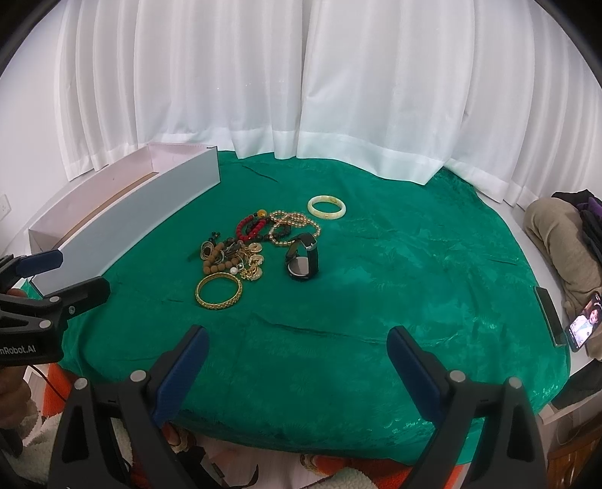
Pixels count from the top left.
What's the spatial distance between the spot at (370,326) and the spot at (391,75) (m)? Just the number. 0.65
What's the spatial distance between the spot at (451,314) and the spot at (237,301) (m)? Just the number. 0.32
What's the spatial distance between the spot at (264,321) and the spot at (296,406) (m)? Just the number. 0.11
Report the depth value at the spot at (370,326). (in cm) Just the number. 28
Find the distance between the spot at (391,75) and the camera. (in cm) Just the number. 49
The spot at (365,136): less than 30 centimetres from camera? no
